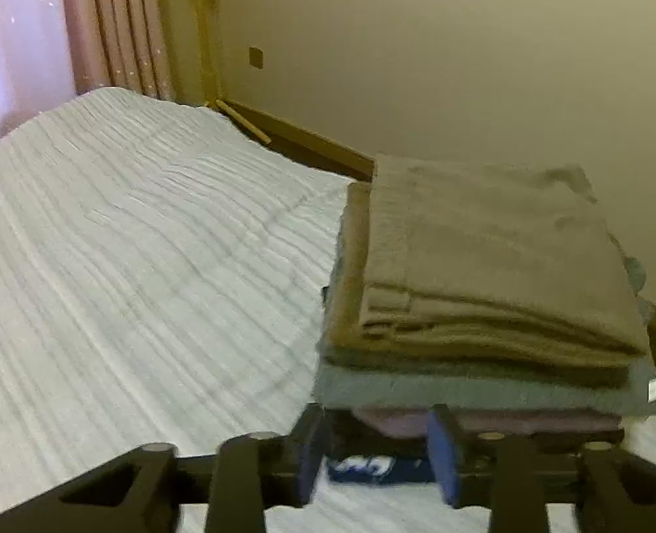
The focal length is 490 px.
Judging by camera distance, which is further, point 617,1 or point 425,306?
point 617,1

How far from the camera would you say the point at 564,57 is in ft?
3.500

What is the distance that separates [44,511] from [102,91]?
1.210m

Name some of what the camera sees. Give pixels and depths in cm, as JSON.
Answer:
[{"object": "white ribbed bedspread", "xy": [80, 283], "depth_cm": 63.1}]

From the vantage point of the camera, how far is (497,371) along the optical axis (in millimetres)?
330

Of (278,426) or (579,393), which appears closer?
(579,393)

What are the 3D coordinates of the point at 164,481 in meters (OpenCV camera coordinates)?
(-0.031, 0.039, 0.082)

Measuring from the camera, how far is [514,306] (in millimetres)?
284

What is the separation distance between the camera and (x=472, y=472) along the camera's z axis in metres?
0.092

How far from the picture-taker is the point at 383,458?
0.430 meters

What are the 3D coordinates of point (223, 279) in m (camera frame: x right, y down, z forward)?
(-0.135, 0.016, 0.630)

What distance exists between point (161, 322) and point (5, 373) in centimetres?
22.9

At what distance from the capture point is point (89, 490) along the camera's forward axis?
0.248 ft

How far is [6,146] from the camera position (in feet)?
2.990

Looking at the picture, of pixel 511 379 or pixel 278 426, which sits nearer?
pixel 511 379

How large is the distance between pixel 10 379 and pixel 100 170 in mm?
426

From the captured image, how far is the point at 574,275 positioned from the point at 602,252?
0.043 m

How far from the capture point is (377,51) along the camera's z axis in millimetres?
1465
